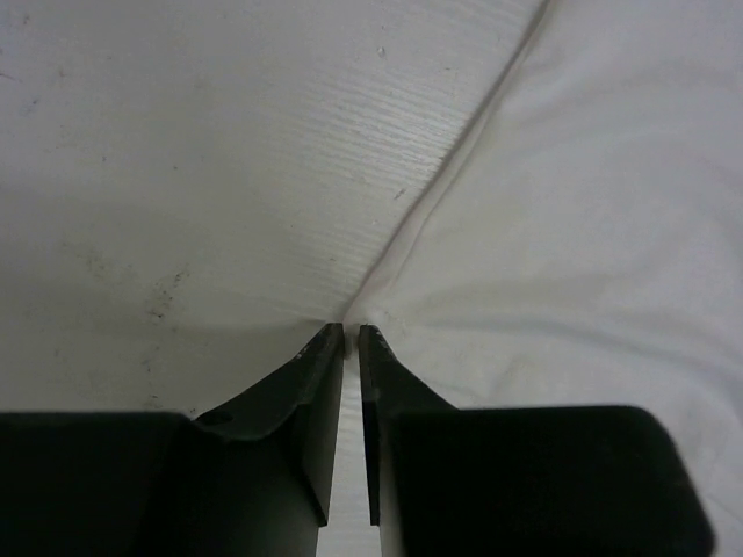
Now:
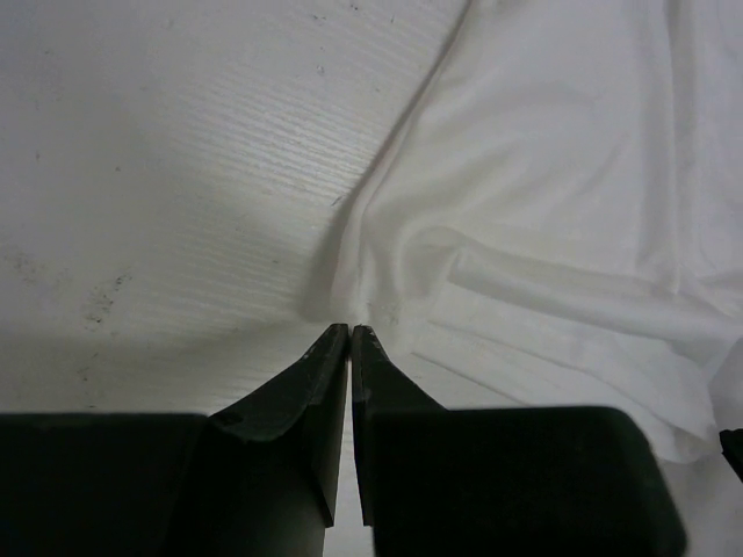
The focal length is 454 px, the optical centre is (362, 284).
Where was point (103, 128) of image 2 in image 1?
[161, 128]
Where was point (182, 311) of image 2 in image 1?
[238, 308]
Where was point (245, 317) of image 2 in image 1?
[301, 316]
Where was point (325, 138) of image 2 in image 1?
[387, 126]
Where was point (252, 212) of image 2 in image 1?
[308, 208]
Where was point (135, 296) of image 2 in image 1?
[192, 293]
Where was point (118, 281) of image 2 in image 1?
[177, 278]
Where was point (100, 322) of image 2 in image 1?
[161, 316]
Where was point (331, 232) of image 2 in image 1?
[393, 228]
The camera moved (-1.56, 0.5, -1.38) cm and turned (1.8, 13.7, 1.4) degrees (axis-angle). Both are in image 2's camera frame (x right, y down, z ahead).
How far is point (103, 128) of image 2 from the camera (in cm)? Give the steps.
In image 1: (161, 128)
Lens distortion: small
With the camera's turn undone = (161, 128) rotated by (-1.8, -13.7, -1.4) degrees = (12, 128)
Disparity in x = 12 - 103 = -91 px
Pixels from centre = 12 - 362 = -350 px
Depth = (focal length * move right - pixels from centre * move ahead) / disparity = (454 * (-1.56) - (-350) * (-1.38)) / (-91) = (-708.24 - 483) / (-91) = -1191.24 / (-91) = 13.1 cm
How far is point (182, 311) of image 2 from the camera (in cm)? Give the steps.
In image 1: (238, 308)
Lens distortion: small
With the camera's turn undone = (238, 308) rotated by (-1.8, -13.7, -1.4) degrees = (111, 330)
Disparity in x = 111 - 182 = -71 px
Pixels from centre = 111 - 362 = -251 px
Depth = (focal length * move right - pixels from centre * move ahead) / disparity = (454 * (-1.56) - (-251) * (-1.38)) / (-71) = (-708.24 - 346.38) / (-71) = -1054.62 / (-71) = 14.9 cm
